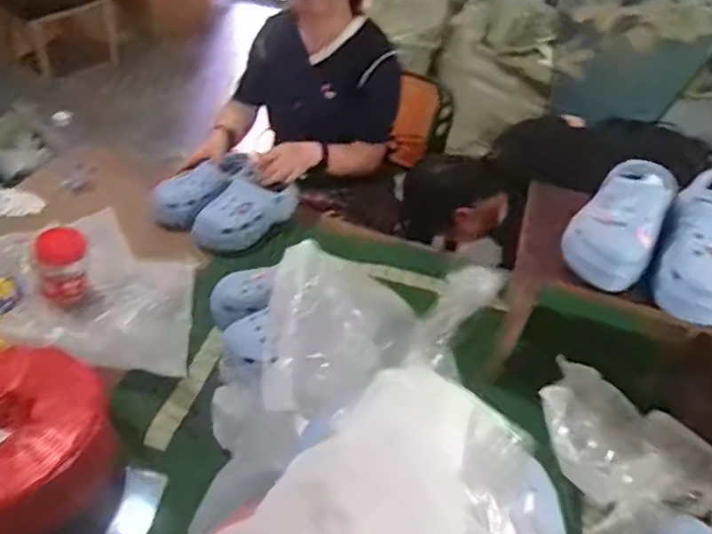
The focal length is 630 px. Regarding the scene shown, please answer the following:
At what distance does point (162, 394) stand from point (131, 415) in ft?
0.20

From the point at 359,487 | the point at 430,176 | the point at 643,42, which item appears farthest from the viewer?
the point at 643,42

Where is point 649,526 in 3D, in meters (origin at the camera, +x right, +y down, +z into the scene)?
(0.416, 0.369, 0.953)

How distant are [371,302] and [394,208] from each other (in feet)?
1.76

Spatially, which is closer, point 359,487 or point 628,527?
point 359,487

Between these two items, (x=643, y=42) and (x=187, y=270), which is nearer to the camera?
(x=187, y=270)

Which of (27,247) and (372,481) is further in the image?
(27,247)

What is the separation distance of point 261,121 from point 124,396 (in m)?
0.94

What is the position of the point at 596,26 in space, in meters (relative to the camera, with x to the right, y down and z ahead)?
(0.735, -0.743, 1.969)

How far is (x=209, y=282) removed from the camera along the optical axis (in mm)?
1217

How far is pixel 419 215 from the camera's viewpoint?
1.61 m

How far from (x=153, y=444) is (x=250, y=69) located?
1020mm

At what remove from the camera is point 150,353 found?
1.08 meters

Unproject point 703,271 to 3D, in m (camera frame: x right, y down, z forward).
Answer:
(0.472, 0.005, 0.902)

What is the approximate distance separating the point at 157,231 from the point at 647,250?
3.267 feet

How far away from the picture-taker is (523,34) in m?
2.51

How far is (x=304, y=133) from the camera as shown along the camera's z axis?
1753 mm

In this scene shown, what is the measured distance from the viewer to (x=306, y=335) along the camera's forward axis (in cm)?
100.6

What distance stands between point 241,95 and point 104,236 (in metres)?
0.54

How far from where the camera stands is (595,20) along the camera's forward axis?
1951 mm

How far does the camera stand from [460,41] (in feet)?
8.60

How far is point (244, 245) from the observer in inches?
53.55

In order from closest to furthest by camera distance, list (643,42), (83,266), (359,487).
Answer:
(359,487) < (83,266) < (643,42)
